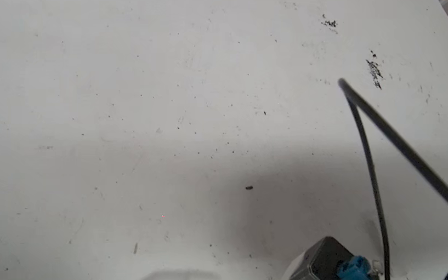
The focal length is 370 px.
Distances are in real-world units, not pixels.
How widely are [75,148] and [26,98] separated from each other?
5.8 cm

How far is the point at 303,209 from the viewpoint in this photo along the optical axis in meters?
0.394

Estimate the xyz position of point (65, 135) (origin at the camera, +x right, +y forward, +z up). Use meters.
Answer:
(-0.136, 0.298, 0.003)

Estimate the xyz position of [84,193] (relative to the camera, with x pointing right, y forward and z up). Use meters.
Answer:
(-0.114, 0.287, -0.041)

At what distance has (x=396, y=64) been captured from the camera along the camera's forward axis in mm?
612

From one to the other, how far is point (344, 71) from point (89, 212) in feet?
1.304

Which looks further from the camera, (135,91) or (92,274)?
(135,91)

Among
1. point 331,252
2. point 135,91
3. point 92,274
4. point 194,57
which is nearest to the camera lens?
point 331,252

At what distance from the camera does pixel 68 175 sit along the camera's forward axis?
0.286 meters

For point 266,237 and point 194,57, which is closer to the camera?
point 266,237

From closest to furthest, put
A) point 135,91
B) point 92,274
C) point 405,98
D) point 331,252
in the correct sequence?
1. point 331,252
2. point 92,274
3. point 135,91
4. point 405,98

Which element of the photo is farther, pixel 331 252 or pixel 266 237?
pixel 266 237

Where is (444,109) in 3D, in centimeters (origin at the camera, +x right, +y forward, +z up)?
(32.4, 61.7, 4.4)

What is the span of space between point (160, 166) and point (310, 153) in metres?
0.183

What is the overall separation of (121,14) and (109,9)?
0.045 ft

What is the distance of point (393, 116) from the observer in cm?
54.4

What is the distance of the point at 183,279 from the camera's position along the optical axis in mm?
65

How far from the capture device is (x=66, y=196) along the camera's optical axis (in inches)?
10.95

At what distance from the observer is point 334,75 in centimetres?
52.2

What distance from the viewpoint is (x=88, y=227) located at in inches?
10.93

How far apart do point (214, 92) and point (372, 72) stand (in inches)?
10.94

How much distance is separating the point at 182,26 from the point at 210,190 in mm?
187

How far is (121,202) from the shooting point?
299 millimetres
